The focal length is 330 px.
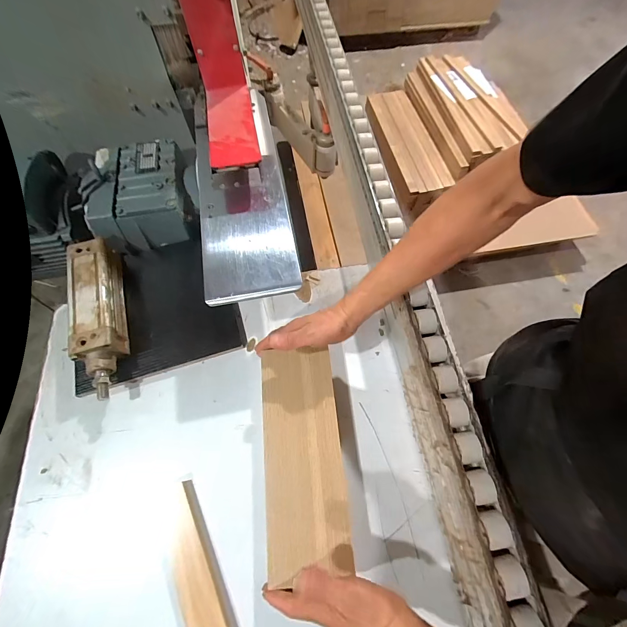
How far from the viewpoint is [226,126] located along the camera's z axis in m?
0.56

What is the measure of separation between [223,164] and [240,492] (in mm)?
498

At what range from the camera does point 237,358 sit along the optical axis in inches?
21.99

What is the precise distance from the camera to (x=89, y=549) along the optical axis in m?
0.45

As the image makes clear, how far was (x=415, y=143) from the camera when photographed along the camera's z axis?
1613 mm

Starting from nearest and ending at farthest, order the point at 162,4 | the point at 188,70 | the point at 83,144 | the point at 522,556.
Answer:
the point at 522,556 → the point at 162,4 → the point at 188,70 → the point at 83,144

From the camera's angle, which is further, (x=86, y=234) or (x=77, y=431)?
(x=86, y=234)

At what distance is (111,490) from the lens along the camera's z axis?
483 millimetres

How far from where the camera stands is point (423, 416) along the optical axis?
45.1 centimetres

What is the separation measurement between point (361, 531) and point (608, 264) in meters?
1.99

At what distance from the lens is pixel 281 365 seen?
501 mm

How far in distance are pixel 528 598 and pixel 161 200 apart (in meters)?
0.75

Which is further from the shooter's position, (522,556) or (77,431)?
(77,431)

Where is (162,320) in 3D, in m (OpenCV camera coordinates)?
(-0.270, 0.013, 0.584)

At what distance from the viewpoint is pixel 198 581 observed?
43.1 cm

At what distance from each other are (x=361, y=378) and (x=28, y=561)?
53.0 cm

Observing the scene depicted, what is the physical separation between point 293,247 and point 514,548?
45.0cm

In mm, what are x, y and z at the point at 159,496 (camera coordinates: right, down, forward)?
(-226, 267, 476)

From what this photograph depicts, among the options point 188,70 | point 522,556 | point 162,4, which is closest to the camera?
point 522,556

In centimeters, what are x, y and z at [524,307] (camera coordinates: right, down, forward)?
(96.0, -2.6, 148.2)

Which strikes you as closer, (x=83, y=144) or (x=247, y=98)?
(x=247, y=98)

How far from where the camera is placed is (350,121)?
0.65 m

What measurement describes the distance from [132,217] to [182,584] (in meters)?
0.58
